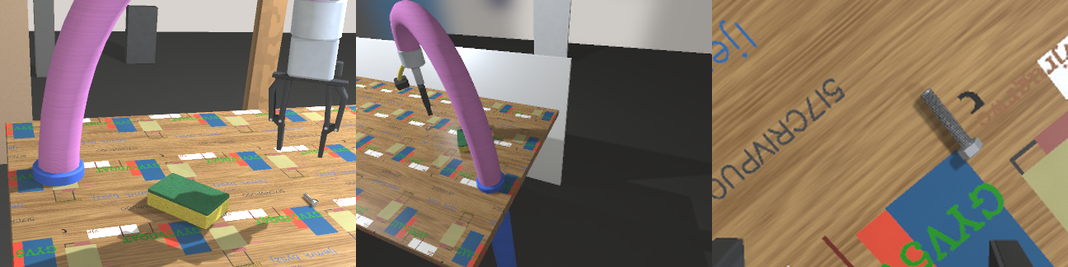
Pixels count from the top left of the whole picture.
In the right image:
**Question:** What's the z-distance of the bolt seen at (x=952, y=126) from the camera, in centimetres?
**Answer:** 21.2 cm

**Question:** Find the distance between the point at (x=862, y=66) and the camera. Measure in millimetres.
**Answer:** 216 mm

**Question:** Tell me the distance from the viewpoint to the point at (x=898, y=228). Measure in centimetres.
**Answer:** 22.7 cm

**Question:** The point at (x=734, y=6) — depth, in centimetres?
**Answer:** 21.2 cm

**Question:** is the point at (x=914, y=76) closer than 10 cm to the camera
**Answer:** No

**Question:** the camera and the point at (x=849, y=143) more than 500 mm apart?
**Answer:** No

